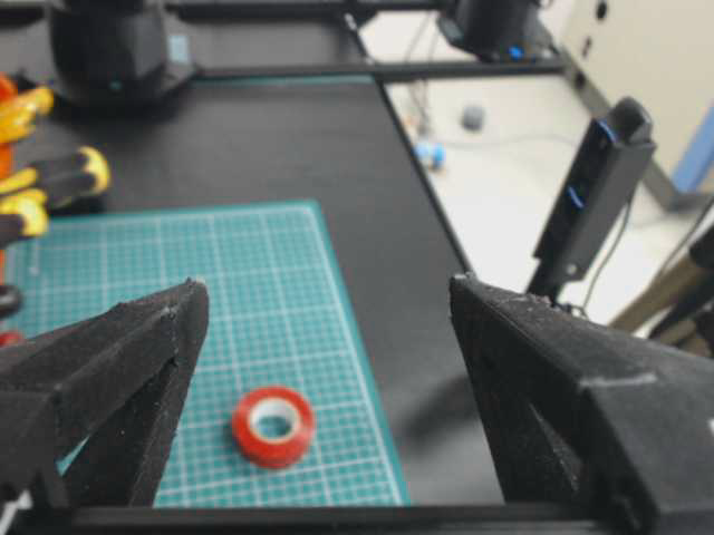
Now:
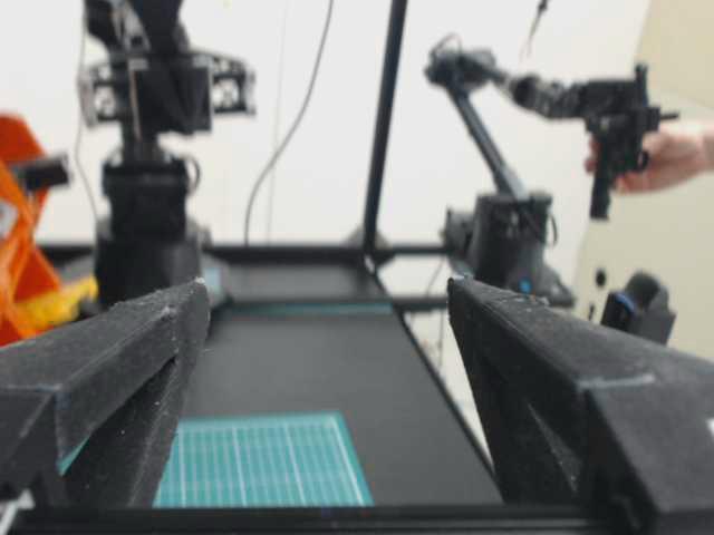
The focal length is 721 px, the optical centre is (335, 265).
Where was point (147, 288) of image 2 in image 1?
[110, 61]
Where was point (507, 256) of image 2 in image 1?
[498, 18]
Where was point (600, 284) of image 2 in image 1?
[600, 18]
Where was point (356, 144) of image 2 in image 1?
out of view
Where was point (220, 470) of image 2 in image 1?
[198, 262]
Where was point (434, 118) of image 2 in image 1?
out of view
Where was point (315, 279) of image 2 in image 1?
[291, 41]
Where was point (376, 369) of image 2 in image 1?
[353, 149]
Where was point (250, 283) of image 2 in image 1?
[221, 47]
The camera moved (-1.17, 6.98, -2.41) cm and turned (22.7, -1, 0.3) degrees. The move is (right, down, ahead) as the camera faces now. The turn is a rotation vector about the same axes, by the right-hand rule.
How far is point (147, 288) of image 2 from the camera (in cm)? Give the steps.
In image 1: (110, 61)
Lens distortion: small
Corrected for the turn = (110, 61) rotated by (-22.7, 1, -0.3) degrees = (130, 354)
Parallax in y = 354 − 288 = 66 px
Pixels from centre = 354 − 265 = 89 px
Depth = (focal length × move down − pixels from centre × move ahead) ÷ parallax = (721 × 6.98 − 89 × (-2.41)) ÷ 66 = (5032.58 − (-214.49)) ÷ 66 = 5247.07 ÷ 66 = 79.5 cm
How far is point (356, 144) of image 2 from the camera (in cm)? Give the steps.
In image 1: out of view, so can't triangulate
Depth ≈ 180.0 cm
